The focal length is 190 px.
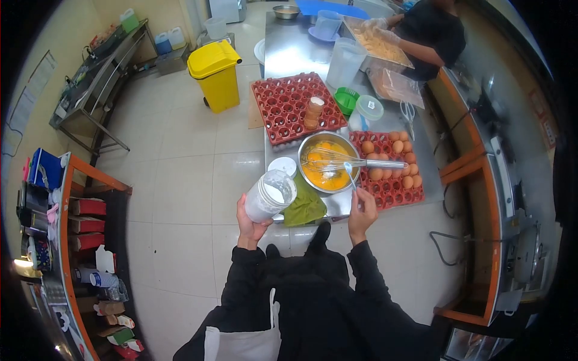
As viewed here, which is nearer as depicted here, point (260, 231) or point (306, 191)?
point (260, 231)

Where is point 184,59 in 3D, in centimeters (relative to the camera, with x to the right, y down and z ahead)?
(-119.7, -143.5, 164.1)

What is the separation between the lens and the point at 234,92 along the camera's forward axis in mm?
1511

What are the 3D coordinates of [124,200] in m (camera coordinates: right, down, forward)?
(-1.388, 0.189, 1.159)

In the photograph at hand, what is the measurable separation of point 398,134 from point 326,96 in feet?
1.07

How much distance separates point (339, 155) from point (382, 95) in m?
0.42

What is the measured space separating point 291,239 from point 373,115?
109.2cm

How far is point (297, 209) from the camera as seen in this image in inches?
21.83

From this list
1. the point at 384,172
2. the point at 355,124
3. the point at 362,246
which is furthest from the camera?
the point at 355,124

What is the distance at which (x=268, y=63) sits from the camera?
0.78 meters

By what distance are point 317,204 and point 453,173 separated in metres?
1.70

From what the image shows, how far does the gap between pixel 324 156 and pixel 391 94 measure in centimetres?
49.9

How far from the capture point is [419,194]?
58.7 cm

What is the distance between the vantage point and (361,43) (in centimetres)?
84.7

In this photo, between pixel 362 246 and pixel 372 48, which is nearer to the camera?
pixel 362 246

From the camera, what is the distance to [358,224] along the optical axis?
17.27 inches

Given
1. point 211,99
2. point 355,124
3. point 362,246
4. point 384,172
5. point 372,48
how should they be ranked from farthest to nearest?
1. point 211,99
2. point 372,48
3. point 355,124
4. point 384,172
5. point 362,246

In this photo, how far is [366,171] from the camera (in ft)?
1.93

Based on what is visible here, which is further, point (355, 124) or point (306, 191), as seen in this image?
point (355, 124)

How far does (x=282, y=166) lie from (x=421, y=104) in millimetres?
814

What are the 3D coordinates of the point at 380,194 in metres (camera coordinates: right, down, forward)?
(0.321, 0.052, 0.563)

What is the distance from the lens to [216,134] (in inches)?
62.89

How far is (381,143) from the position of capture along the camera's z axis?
63.0 cm
